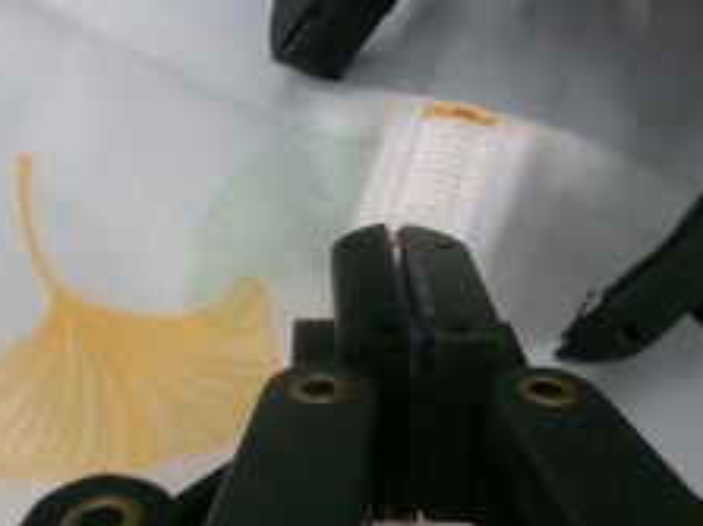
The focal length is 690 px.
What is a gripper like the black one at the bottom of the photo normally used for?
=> Grasping and holding objects
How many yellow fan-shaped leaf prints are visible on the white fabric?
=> One
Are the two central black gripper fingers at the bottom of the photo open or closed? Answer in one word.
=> Closed
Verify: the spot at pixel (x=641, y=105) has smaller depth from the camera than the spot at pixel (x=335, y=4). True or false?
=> False
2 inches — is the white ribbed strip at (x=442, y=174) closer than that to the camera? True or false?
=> False
